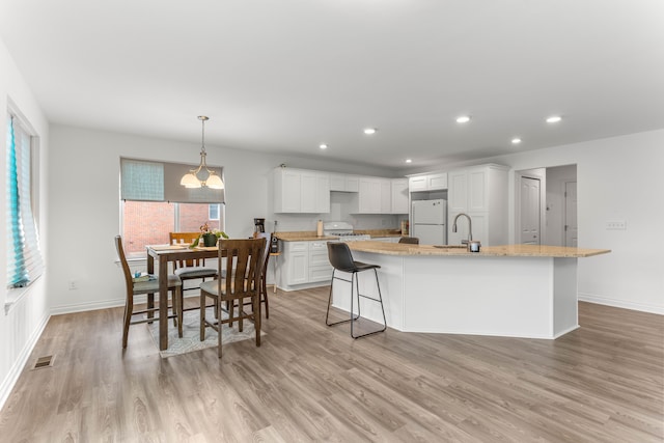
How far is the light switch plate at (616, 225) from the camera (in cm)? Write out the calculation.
Endpoints: (605, 225), (626, 225)
True span ≈ 30.0 cm
Apparent span = 626 - 605 = 21 px
Focal length ≈ 340 px
Distance from the camera = focal length * true span / apparent span = 340 * 30.0 / 21 = 485.7 cm
